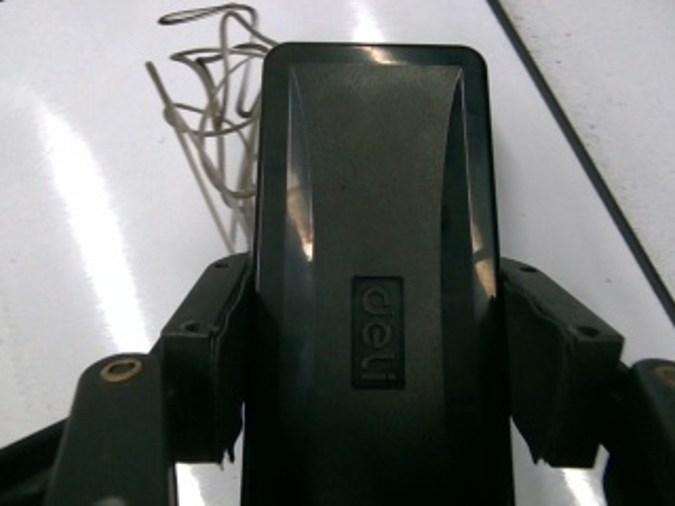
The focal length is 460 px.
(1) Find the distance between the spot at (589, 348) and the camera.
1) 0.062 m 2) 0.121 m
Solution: 1
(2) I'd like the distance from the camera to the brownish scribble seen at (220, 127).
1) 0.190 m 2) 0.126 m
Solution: 2
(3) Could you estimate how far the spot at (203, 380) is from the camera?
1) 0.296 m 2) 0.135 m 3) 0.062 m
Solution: 3
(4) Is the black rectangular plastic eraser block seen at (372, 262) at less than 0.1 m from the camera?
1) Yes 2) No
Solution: 1
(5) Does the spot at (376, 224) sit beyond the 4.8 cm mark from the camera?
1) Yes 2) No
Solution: 1
